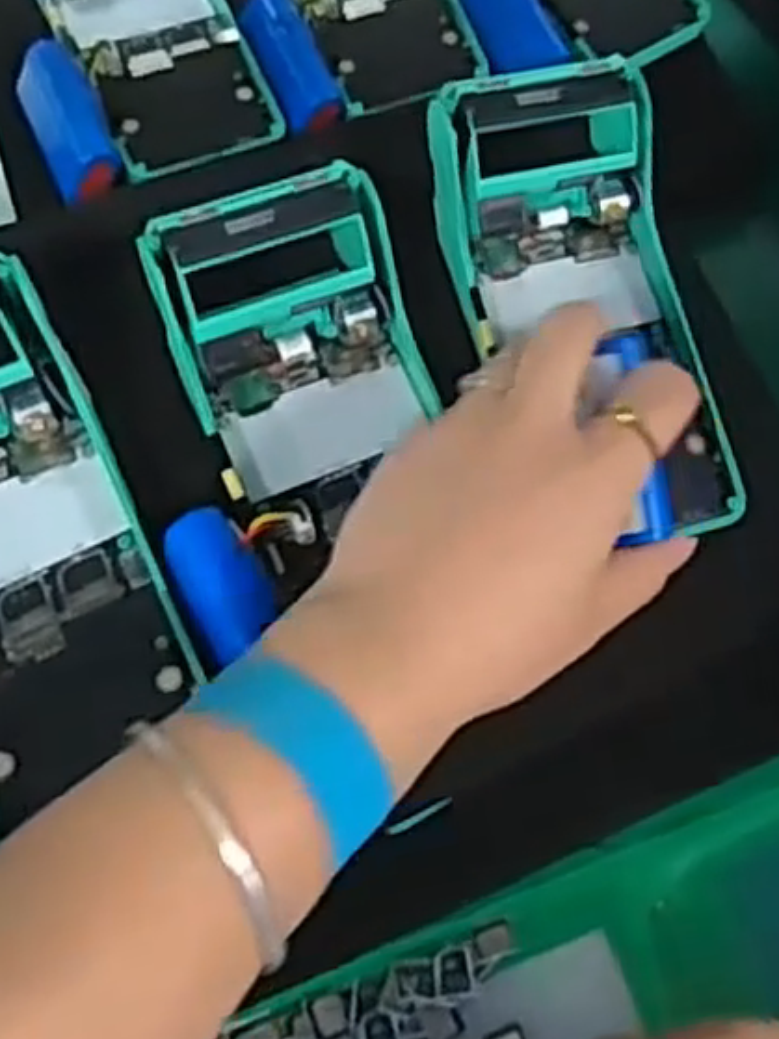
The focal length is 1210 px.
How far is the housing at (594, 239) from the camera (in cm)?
42.2
